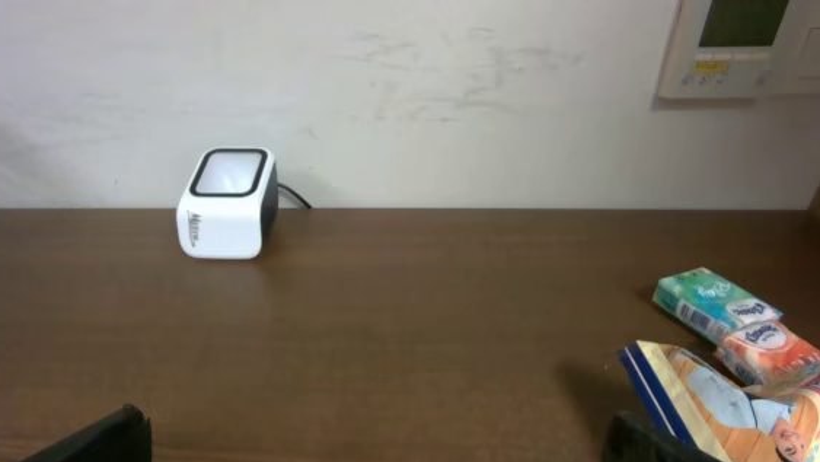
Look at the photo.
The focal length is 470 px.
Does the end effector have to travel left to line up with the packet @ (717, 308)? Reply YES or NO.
NO
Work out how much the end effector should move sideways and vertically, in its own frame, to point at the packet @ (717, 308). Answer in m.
right 0.274 metres, then down 0.120 metres
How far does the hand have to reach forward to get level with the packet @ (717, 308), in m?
0.258 metres
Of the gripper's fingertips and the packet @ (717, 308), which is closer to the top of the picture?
the packet @ (717, 308)
